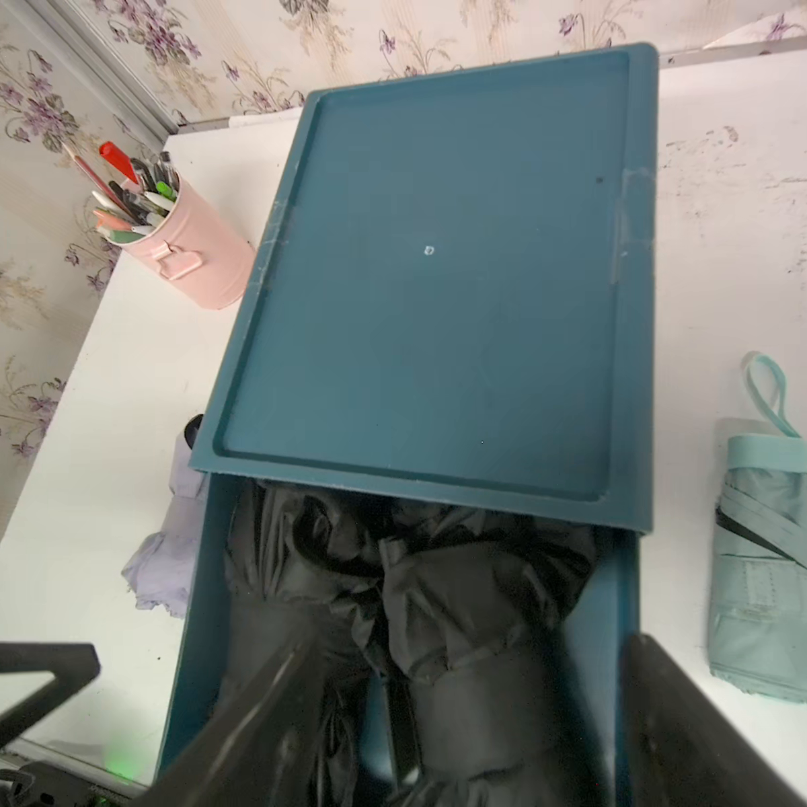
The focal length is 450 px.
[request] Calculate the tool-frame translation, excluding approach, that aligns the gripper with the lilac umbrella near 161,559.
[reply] Move 24.9 cm to the left and 18.8 cm down.
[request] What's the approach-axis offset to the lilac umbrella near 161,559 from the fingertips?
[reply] 21.5 cm.
